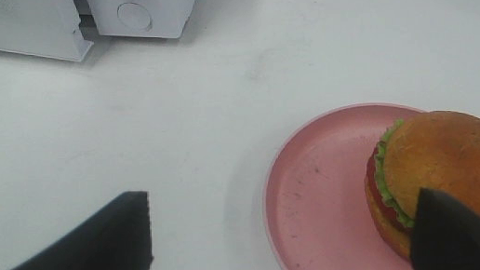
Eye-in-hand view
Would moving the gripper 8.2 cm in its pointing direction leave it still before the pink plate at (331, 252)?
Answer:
yes
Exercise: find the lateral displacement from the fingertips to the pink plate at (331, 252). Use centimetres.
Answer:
right: 4.4 cm
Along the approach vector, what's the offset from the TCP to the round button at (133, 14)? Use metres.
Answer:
0.407 m
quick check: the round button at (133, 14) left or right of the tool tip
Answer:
left
